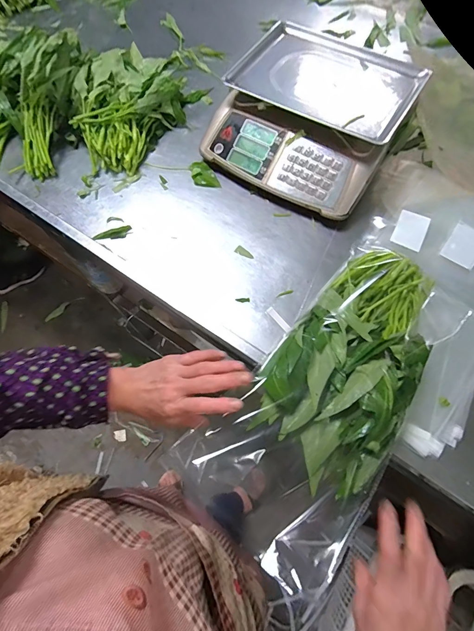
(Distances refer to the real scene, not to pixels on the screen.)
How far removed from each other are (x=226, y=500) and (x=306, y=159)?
1020 millimetres

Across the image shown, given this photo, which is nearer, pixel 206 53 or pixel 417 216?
pixel 417 216

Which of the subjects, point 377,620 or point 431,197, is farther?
point 431,197

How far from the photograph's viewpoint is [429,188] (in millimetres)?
653

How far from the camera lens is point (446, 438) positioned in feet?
1.577

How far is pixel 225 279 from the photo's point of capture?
598mm

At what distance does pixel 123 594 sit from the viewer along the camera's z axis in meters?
0.199

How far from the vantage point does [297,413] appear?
1.437ft

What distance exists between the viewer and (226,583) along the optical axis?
0.462 m

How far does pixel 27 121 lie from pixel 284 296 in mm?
634

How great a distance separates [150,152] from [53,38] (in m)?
0.278

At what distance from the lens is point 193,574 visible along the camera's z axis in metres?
0.370

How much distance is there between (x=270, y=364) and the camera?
438mm

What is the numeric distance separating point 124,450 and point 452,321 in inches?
43.27

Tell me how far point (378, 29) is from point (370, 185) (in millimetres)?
510

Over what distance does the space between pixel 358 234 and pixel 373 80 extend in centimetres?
30.6

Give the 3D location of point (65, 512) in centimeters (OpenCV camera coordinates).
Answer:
(-13.6, 15.6, 25.7)

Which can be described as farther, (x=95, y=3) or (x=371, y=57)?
(x=95, y=3)

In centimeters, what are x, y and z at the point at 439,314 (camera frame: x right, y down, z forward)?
(34.0, -0.2, 54.5)

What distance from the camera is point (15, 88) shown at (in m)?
0.696

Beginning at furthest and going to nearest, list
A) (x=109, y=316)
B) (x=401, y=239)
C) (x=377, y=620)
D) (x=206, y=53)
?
1. (x=109, y=316)
2. (x=206, y=53)
3. (x=401, y=239)
4. (x=377, y=620)

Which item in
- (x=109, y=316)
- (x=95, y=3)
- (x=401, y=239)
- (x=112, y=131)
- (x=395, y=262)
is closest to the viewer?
(x=395, y=262)

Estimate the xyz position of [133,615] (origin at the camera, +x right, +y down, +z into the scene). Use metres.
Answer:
(-0.060, 0.173, 0.188)
